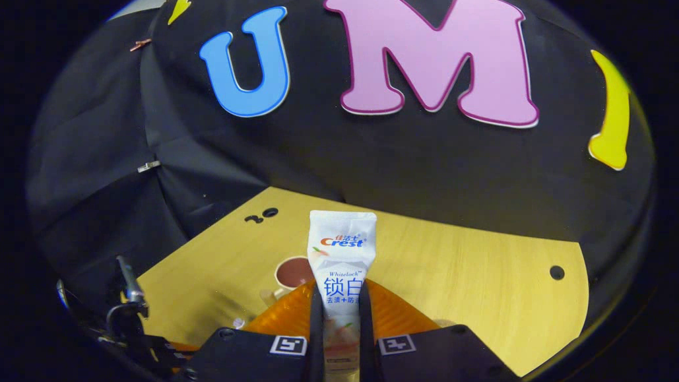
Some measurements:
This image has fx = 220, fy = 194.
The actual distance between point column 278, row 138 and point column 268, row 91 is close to 15.3 cm.
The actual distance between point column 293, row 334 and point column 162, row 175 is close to 100.7 cm.
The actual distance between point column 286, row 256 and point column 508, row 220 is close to 54.8 cm.
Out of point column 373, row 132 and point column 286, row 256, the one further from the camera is point column 286, row 256.
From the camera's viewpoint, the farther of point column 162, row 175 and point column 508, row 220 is point column 162, row 175.
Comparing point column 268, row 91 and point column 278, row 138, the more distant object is point column 278, row 138.
